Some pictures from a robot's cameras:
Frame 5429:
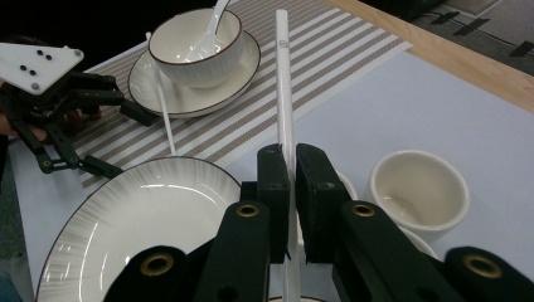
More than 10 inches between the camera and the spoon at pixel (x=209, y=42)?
yes
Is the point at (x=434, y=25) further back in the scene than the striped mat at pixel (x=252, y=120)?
yes
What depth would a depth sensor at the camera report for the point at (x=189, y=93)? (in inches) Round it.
14
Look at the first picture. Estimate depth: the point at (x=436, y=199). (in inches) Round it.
8
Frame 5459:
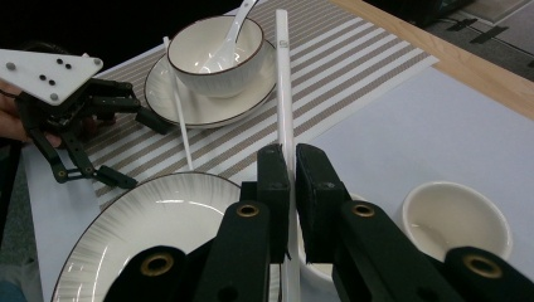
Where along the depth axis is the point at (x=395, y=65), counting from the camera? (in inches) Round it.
14
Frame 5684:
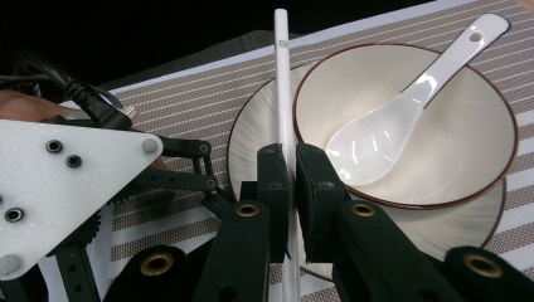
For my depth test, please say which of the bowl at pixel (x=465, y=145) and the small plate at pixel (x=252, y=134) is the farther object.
small plate
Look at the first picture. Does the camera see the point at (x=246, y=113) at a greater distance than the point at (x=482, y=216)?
yes
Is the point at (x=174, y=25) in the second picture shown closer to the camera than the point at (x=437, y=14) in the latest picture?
no
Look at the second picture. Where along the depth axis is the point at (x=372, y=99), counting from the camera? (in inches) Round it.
13
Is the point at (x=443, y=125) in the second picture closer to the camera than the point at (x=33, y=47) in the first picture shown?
no
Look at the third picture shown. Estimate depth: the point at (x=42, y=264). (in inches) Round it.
8
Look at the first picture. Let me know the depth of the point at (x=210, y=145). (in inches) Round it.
13
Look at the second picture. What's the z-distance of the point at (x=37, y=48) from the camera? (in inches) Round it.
10
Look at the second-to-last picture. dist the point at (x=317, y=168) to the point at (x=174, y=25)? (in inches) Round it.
23
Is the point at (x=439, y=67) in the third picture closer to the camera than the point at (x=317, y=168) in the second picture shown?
no
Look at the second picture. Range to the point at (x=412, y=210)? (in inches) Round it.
8
